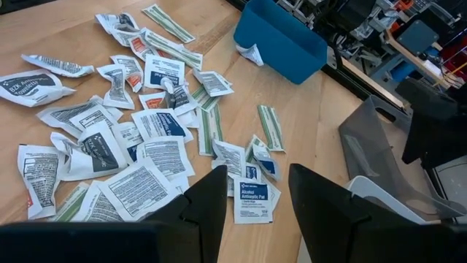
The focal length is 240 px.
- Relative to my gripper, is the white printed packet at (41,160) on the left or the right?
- left
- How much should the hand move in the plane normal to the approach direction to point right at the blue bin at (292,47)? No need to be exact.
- 4 inches right, 2 inches up
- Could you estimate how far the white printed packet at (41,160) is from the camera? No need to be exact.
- approximately 7 inches
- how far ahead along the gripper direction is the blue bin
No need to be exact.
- approximately 14 inches
